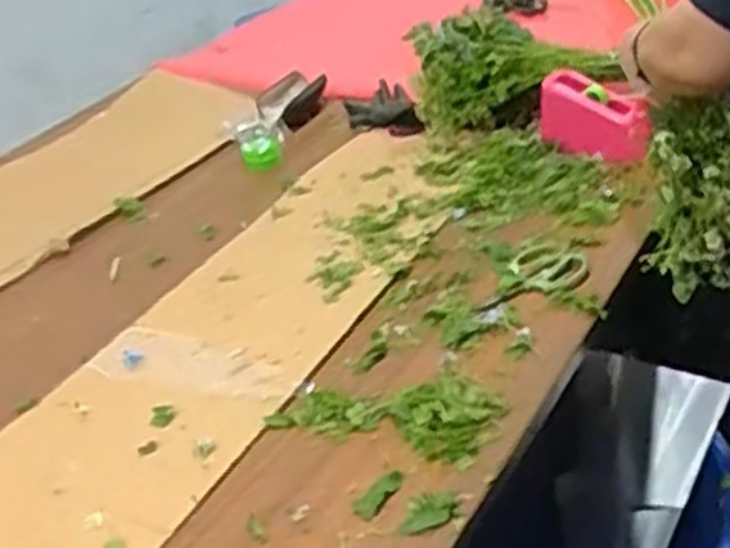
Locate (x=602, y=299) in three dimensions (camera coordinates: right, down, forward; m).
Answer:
(0.316, 0.033, 1.280)

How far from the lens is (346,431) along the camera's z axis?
3.497ft

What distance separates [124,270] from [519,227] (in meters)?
0.619

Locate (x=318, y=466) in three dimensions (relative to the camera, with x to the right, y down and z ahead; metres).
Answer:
(-0.049, 0.201, 1.017)

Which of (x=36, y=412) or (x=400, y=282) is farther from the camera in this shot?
(x=400, y=282)

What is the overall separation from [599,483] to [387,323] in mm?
419

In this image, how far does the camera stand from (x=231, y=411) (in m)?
1.100

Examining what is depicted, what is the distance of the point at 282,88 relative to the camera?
2358 millimetres

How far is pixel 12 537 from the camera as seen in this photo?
3.142 feet

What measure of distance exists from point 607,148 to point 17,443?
1.189 metres

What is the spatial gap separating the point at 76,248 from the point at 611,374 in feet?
2.899

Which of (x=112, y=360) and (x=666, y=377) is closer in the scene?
(x=112, y=360)

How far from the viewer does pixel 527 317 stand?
1.262m

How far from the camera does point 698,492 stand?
1326mm

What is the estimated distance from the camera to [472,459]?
0.998 meters

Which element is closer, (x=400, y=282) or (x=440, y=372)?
(x=440, y=372)

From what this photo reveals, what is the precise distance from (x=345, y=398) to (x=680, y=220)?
0.463 meters

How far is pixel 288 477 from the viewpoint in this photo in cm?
100.2

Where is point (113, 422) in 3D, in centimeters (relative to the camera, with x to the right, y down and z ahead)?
(-28.3, 16.8, 110.6)

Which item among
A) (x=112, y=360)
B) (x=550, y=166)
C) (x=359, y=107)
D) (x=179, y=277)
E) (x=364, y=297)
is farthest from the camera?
(x=359, y=107)

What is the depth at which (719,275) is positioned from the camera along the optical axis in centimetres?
118.2

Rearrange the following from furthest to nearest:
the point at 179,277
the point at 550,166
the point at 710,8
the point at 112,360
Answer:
the point at 550,166, the point at 179,277, the point at 112,360, the point at 710,8

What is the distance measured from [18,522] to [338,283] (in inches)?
22.26
